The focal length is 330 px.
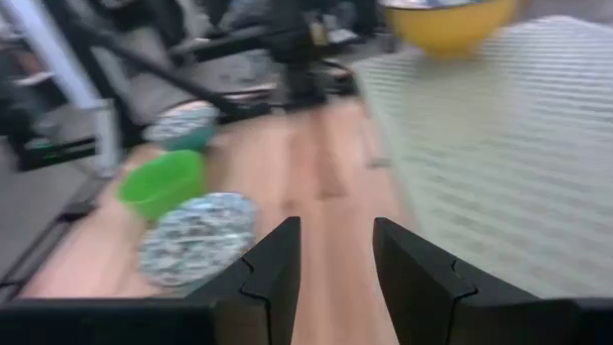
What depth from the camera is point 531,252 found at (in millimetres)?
130

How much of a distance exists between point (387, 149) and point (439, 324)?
0.527 feet

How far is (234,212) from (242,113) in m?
0.35

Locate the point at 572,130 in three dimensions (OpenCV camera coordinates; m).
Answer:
(0.151, -0.024, 0.184)

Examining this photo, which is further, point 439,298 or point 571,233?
point 571,233

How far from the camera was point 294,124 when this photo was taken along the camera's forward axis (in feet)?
1.93

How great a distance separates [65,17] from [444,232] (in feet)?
2.19

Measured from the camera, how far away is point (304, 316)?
0.28 m

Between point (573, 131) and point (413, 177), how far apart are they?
0.09 meters

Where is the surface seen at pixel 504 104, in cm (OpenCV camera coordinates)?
(13.6, -4.7, 22.3)

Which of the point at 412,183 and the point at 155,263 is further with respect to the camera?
the point at 155,263

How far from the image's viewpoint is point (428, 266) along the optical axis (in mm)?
70

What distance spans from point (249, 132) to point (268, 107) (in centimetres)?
7.6

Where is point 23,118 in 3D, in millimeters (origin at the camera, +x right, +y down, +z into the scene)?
(-573, -110, 653)

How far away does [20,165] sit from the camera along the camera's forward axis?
693 mm

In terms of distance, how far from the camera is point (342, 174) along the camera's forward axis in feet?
1.43

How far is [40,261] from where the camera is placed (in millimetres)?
431

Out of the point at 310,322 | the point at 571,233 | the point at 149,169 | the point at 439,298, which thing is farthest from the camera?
the point at 149,169

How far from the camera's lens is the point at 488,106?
22.6 cm

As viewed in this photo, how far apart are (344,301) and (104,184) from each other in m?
0.49

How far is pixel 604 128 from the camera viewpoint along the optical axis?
17.9cm

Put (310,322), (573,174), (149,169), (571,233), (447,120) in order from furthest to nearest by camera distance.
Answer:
(149,169) → (310,322) → (447,120) → (573,174) → (571,233)

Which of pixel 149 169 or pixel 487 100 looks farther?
pixel 149 169
